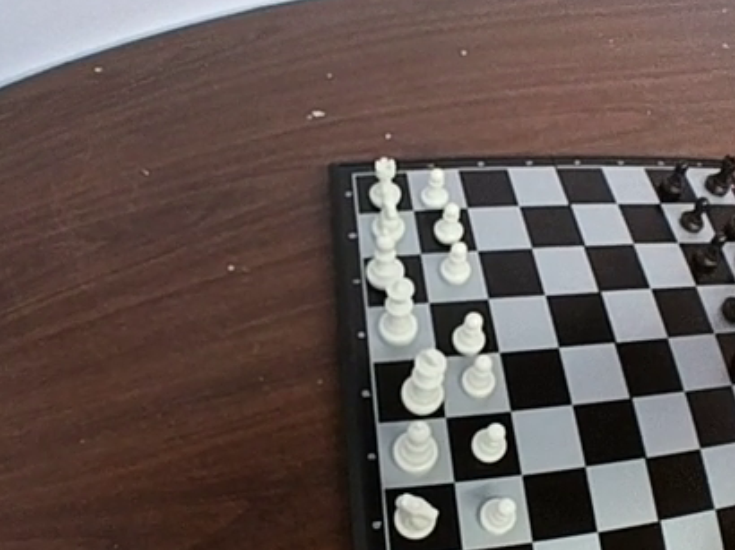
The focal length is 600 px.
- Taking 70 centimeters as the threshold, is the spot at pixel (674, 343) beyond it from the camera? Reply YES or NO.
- NO
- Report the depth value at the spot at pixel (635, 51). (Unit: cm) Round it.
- 48 centimeters, roughly.
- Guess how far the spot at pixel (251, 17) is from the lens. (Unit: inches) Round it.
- The camera is 20 inches from the spot at pixel (251, 17).
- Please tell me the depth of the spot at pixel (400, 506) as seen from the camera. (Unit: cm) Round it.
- That's 23 centimeters.
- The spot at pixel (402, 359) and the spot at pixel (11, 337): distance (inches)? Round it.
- It's about 9 inches.
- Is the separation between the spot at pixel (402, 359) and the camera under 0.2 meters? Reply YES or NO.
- NO
